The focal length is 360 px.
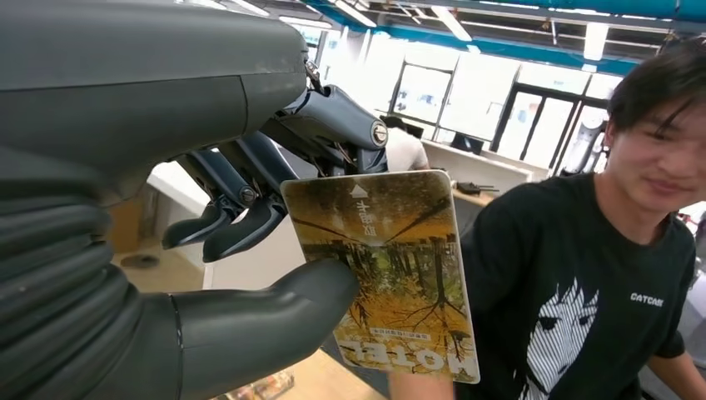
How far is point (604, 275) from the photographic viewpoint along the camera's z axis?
55.8 cm

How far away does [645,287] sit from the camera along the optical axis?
55.8 cm

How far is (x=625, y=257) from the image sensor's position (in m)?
0.558

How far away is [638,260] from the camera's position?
558mm

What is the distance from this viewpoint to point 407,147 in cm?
235.7
